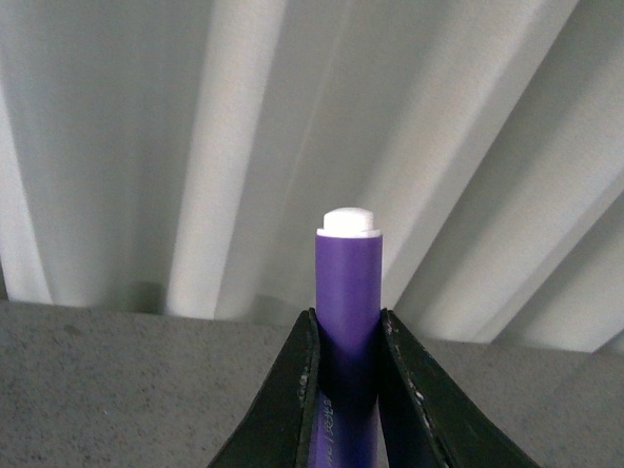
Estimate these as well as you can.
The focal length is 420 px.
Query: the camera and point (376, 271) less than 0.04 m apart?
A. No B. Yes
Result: A
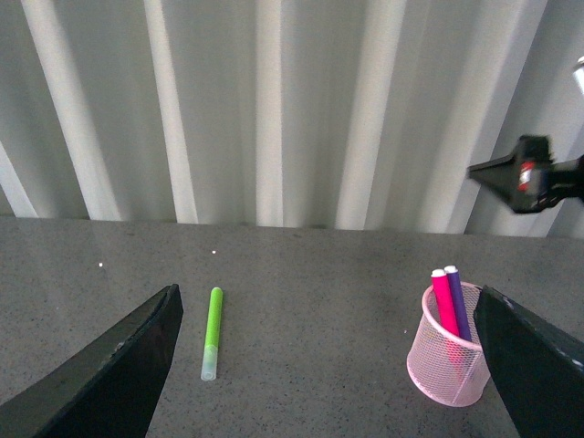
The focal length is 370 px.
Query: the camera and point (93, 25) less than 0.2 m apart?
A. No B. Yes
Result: A
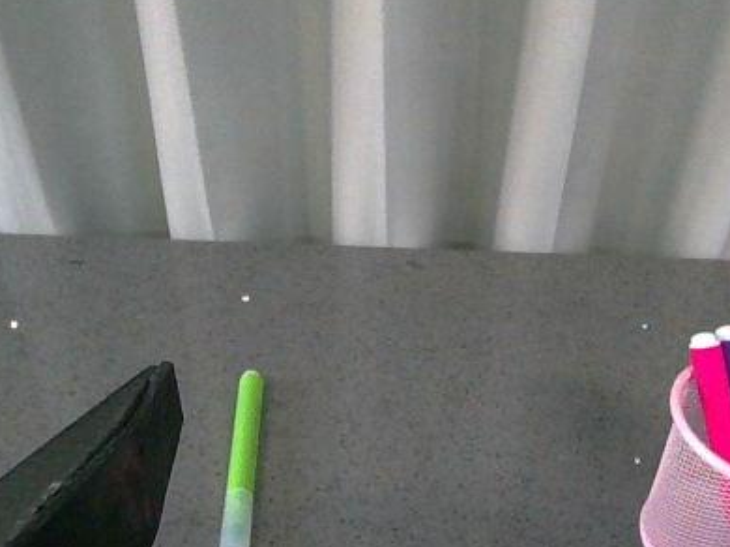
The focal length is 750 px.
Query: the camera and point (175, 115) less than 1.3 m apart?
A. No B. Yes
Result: B
